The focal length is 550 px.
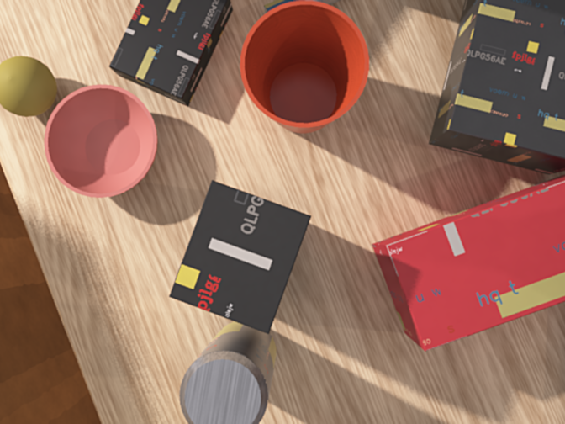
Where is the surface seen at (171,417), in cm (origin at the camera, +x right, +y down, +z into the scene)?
(-9.2, 17.0, 45.7)

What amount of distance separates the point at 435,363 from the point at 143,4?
0.377 meters

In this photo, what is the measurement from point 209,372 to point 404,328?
18.3 cm

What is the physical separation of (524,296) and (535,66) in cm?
16.5

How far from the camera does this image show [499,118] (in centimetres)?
39.8

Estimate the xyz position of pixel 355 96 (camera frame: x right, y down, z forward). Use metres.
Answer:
(0.049, -0.079, 0.375)

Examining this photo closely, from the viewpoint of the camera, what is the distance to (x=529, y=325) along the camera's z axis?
1.483 ft

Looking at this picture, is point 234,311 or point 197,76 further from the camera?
point 197,76

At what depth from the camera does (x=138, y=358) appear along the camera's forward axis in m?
0.460

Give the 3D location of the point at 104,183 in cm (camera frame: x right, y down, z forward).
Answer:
(-14.7, -2.3, 45.6)

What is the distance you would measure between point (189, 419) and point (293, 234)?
0.410ft

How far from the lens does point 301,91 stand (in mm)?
463

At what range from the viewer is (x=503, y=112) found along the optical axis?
39.9 centimetres

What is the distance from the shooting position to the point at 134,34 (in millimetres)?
445

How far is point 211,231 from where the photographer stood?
1.101 ft

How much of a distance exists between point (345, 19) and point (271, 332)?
25.0cm

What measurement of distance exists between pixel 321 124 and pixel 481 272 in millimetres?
150

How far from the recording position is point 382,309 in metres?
0.456

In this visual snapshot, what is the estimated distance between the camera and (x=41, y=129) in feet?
1.547
